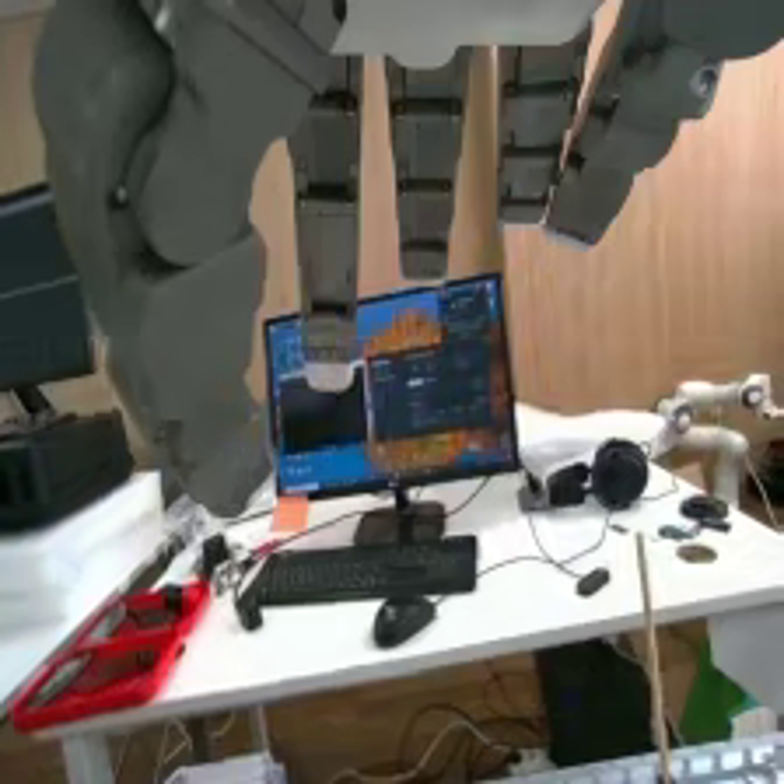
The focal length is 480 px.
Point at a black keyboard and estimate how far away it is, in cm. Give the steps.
Pixel: (446, 565)
Endpoints: (252, 580), (475, 563)
Apparent span = sqrt((475 - 252)^2 + (580 - 563)^2) = 224 px
True span: about 43.5 cm
Distance = focal length * true span / apparent span = 480 * 43.5 / 224 = 93.2 cm
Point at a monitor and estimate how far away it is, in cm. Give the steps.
Pixel: (428, 397)
Endpoints: (272, 400), (509, 376)
Apparent span = sqrt((509 - 272)^2 + (400 - 376)^2) = 238 px
True span: about 52.4 cm
Distance = focal length * true span / apparent span = 480 * 52.4 / 238 = 105.7 cm
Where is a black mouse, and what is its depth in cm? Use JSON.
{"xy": [400, 617], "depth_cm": 71.8}
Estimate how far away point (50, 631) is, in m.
0.914
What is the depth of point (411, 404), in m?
1.040
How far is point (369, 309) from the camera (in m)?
1.058
